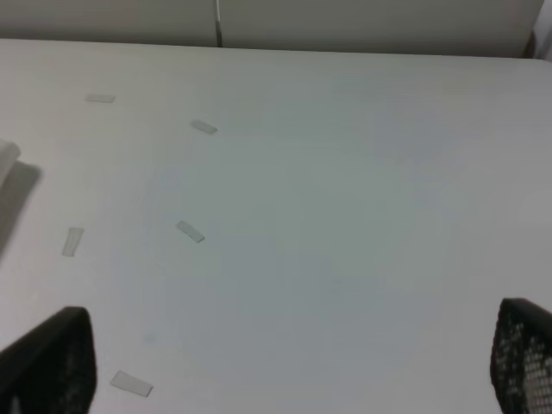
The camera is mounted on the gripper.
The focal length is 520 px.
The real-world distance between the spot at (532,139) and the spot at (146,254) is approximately 39.4 cm.
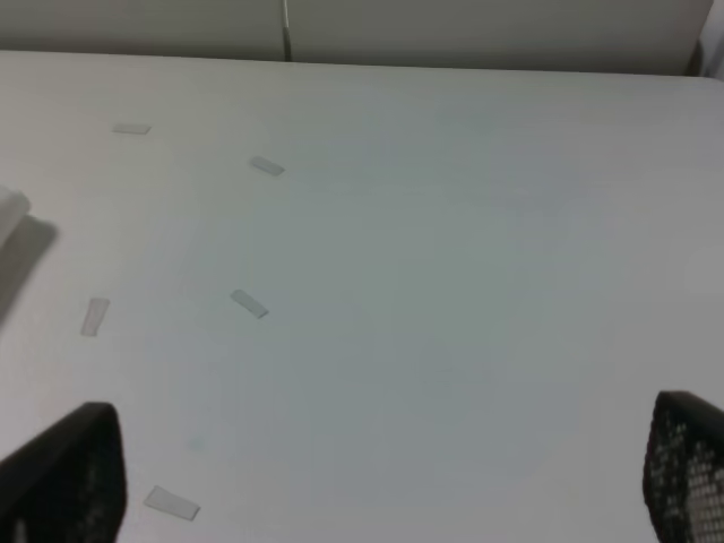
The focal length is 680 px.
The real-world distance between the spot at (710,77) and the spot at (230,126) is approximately 46.7 cm.
